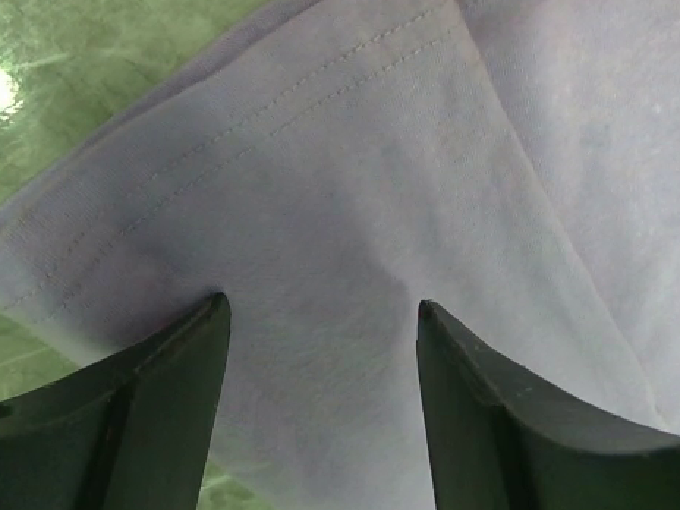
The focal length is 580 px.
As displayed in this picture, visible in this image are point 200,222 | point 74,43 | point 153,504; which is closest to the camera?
point 153,504

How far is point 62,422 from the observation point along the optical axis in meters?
0.069

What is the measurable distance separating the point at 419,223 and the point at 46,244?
93mm

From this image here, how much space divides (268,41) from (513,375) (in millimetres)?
87

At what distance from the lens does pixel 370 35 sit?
0.133 m

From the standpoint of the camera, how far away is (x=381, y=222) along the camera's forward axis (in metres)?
0.155

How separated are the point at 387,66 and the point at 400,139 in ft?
0.061

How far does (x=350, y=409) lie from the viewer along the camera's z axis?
0.184 metres

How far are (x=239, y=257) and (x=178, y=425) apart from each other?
0.049 m

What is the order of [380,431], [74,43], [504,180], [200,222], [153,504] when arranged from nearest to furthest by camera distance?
[153,504]
[74,43]
[200,222]
[504,180]
[380,431]

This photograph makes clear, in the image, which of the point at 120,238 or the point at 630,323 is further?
the point at 630,323

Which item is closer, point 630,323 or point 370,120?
point 370,120

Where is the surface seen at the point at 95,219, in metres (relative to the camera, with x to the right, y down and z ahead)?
(-0.056, -0.008, 0.132)

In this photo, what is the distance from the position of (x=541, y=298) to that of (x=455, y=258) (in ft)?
0.132

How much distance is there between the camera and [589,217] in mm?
179

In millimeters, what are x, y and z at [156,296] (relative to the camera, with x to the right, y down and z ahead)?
(-46, 10, 144)

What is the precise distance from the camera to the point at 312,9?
0.417 ft

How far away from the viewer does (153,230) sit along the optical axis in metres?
0.137

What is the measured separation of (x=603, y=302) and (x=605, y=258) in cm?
1.8

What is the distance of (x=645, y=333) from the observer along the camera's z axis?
0.212m

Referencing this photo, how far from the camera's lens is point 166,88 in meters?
0.126

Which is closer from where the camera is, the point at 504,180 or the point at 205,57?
the point at 205,57

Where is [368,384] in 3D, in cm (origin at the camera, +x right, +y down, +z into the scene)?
(0.9, 4.1, 18.1)
